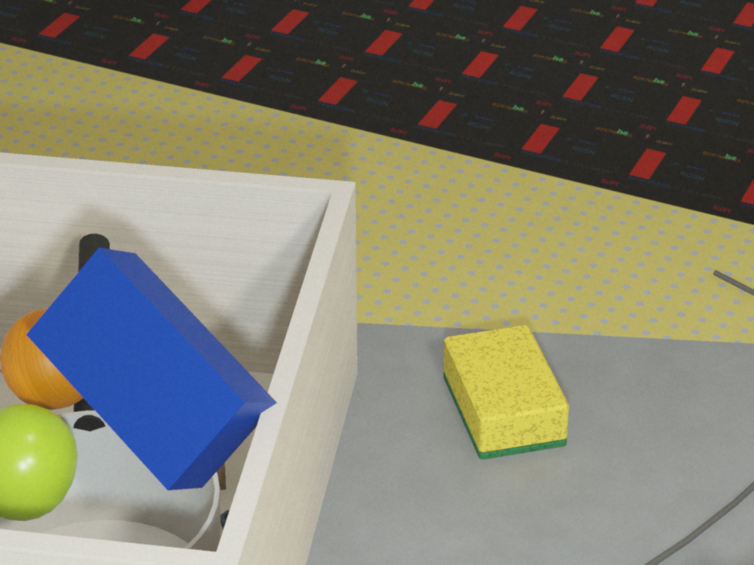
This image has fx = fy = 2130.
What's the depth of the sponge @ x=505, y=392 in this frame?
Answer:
1.51 m
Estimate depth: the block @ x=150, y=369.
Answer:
1.27 m
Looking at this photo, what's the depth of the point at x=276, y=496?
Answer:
1.28 m
